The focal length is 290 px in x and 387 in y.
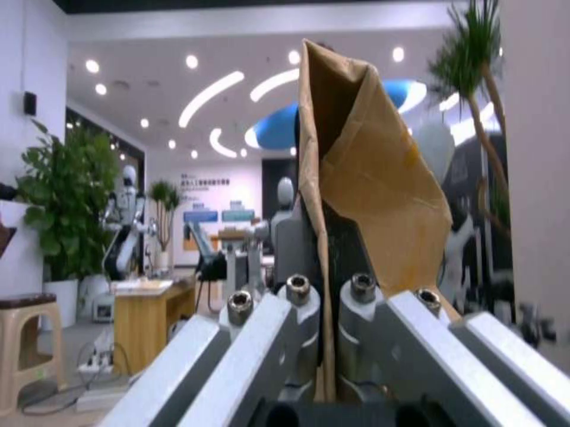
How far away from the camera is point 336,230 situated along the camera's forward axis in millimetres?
116

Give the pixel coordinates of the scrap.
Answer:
[368, 177]
